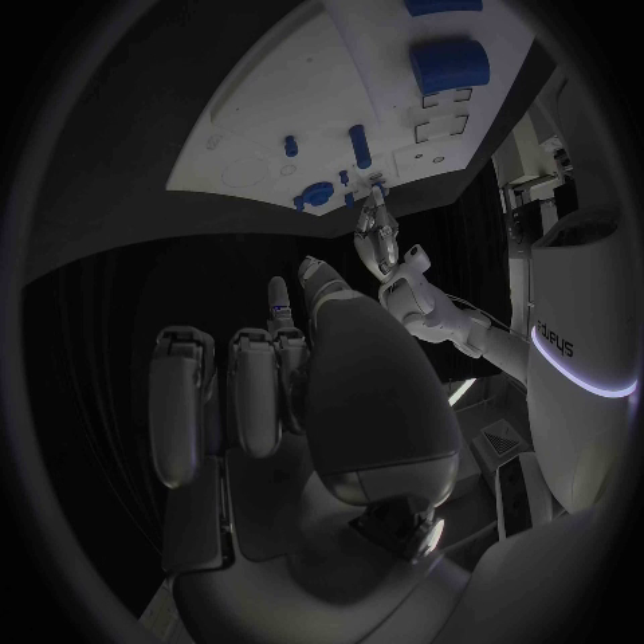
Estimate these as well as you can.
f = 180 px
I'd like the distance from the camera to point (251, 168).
About 191 millimetres.
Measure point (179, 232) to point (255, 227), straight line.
About 189 millimetres.
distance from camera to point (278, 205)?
About 339 millimetres.
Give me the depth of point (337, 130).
About 148 millimetres.
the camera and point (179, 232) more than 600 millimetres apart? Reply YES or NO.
NO.
